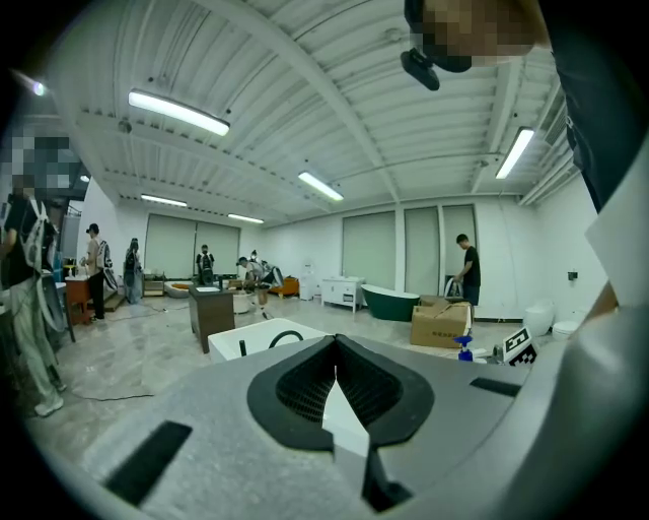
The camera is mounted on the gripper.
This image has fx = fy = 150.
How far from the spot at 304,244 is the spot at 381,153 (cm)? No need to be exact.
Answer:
359 centimetres
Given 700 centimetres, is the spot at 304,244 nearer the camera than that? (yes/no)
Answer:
Yes
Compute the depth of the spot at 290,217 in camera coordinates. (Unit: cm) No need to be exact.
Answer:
529 centimetres
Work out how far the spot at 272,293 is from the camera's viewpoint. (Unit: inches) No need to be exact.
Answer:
202 inches
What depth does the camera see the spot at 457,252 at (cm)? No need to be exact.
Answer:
278 centimetres
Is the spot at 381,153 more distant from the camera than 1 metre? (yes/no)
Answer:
Yes
